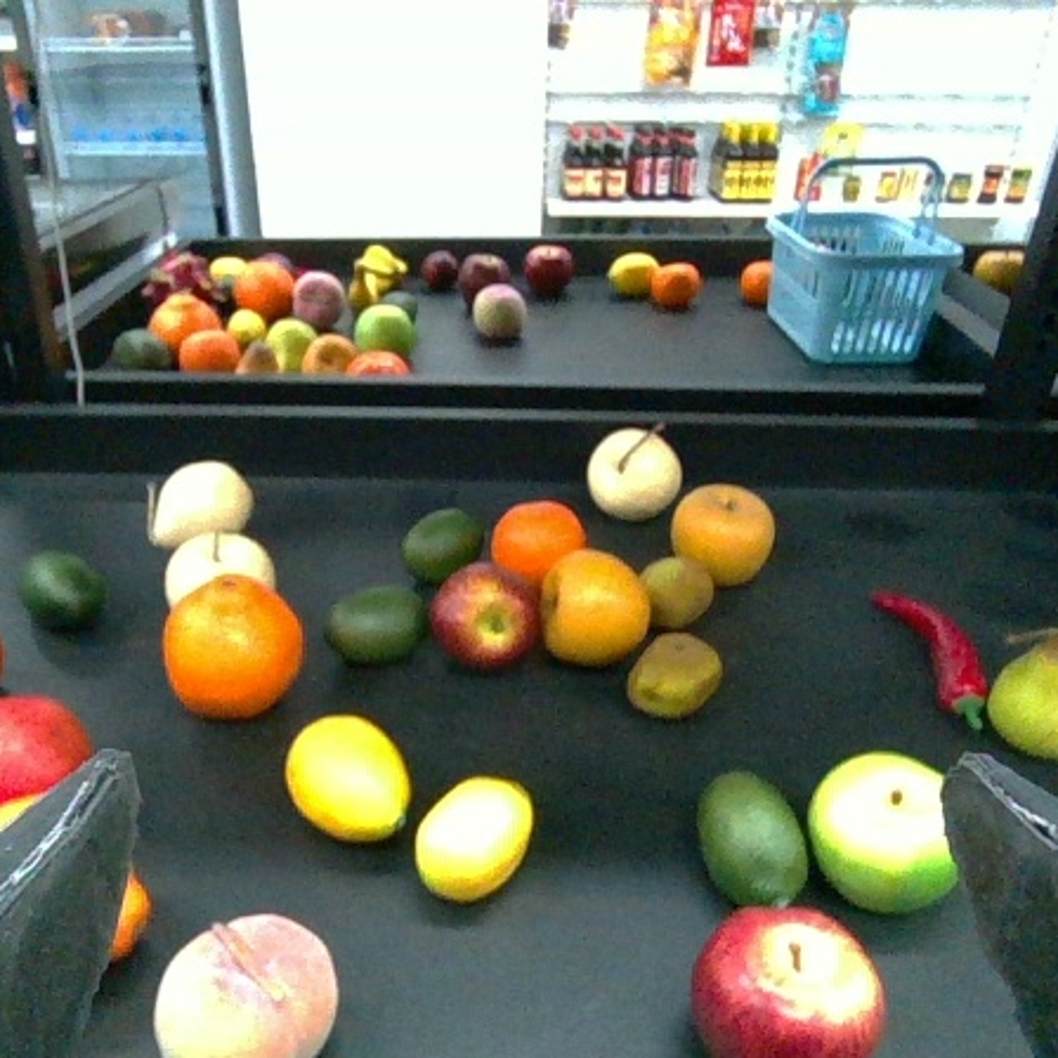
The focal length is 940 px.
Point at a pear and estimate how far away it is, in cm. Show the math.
Position in the image: (1052, 695)
Opposite edges: (1052, 629), (1052, 761)
Span in pixels = 761 - 629 = 132 px
True span: about 9.2 cm
Distance = focal length * true span / span in pixels = 940 * 9.2 / 132 = 65.5 cm
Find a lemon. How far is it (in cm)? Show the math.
Position in the image: (478, 837)
Opposite edges: (474, 778), (474, 900)
Span in pixels = 900 - 778 = 122 px
True span: about 7.0 cm
Distance = focal length * true span / span in pixels = 940 * 7.0 / 122 = 53.9 cm
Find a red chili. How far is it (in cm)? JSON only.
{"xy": [941, 643], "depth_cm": 72.7}
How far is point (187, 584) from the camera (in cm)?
73.0
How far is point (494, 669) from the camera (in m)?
0.738
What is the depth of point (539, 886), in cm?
55.5
